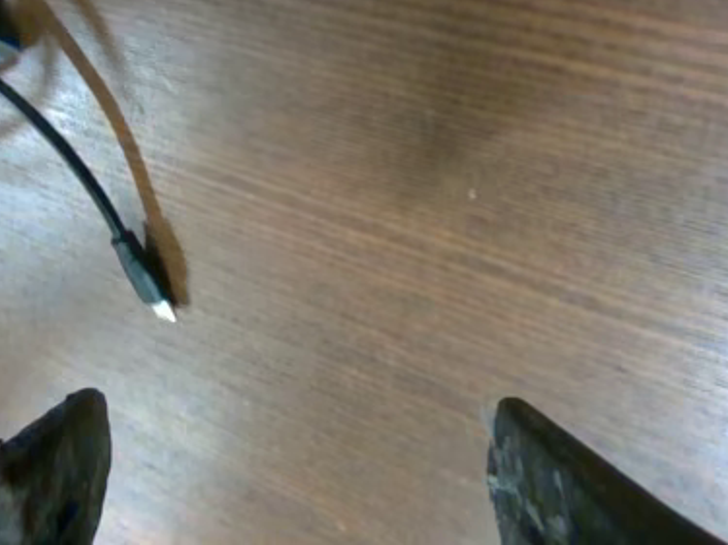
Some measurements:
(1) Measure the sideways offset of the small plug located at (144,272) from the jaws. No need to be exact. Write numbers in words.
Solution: Left four centimetres
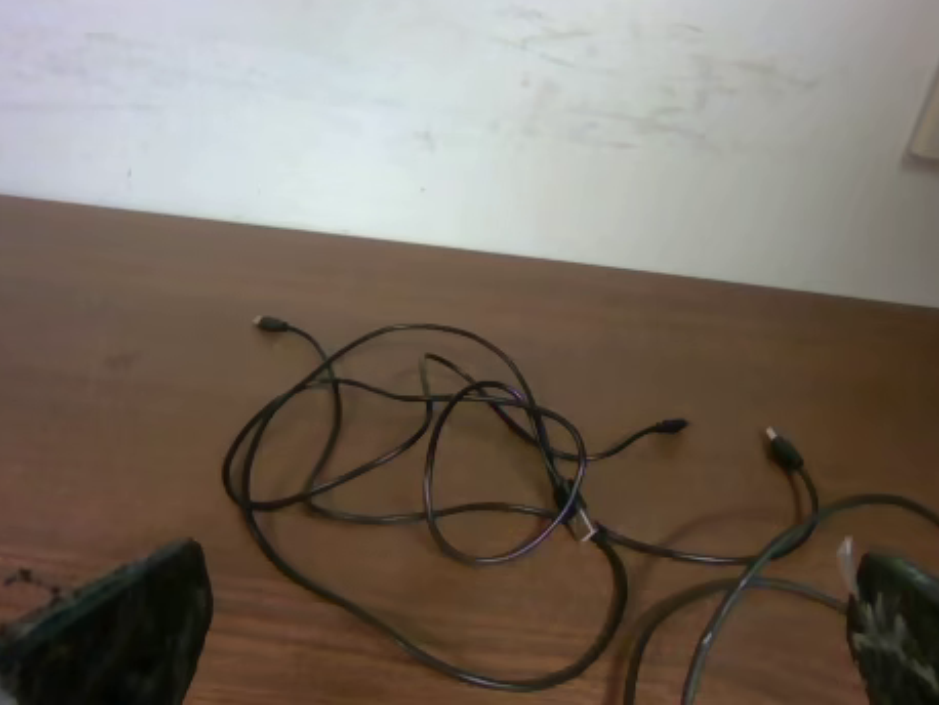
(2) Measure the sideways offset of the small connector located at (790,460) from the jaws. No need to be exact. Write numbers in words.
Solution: Right fifteen centimetres
